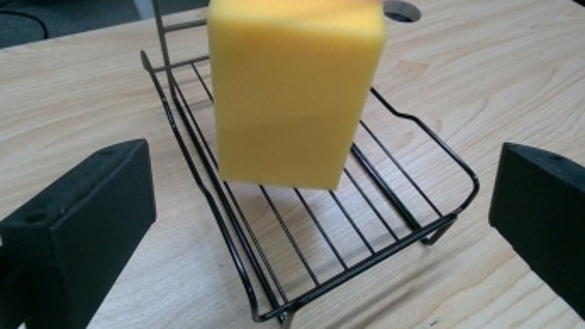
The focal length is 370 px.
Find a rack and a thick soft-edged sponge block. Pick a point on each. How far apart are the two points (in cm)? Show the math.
Rack: pixel (307, 238), depth ≈ 23.6 cm
Thick soft-edged sponge block: pixel (295, 34), depth ≈ 14.0 cm
Gap across the image ≈ 10.5 cm
Depth gap = 23.6 − 14.0 = 9.6 cm
Distance = √(gap across the image² + depth gap²) = √(10.5² + 9.6²) = 14.2 cm
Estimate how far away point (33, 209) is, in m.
0.062
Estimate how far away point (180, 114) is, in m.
0.290
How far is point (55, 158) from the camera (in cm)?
25.5
